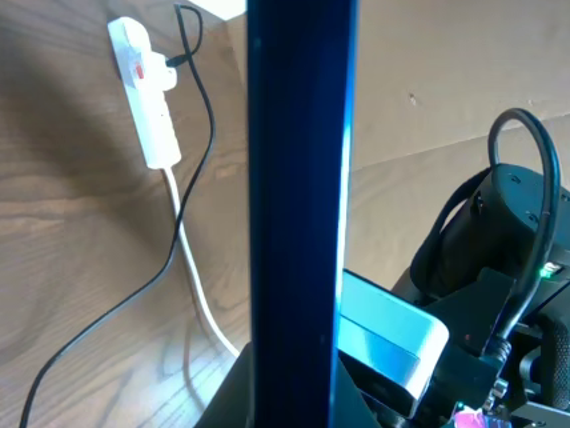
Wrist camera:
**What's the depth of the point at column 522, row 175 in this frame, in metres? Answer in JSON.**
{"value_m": 0.207}

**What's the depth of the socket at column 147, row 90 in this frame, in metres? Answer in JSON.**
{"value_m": 0.583}

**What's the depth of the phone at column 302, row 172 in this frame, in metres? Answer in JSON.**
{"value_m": 0.053}

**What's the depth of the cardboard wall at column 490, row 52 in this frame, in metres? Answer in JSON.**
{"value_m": 0.827}

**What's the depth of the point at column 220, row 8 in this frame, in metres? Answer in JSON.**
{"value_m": 0.936}

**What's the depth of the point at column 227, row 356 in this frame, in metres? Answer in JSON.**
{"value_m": 0.691}

